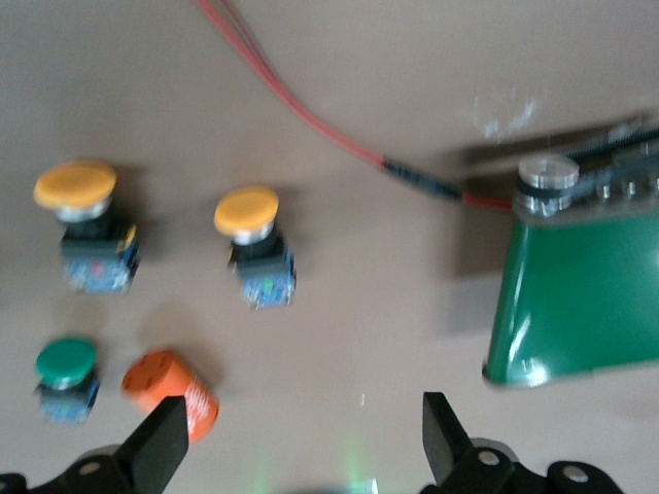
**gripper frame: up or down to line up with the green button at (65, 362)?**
down

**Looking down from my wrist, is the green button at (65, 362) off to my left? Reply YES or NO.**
YES

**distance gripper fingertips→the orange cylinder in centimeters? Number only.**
20.8

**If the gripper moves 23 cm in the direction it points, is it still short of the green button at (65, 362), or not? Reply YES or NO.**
NO

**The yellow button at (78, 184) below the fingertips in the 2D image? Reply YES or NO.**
NO

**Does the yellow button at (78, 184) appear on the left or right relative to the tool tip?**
left

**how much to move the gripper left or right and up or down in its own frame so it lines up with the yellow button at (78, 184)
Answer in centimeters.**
13.2 left and 9.4 up

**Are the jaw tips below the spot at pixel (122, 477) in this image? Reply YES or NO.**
NO

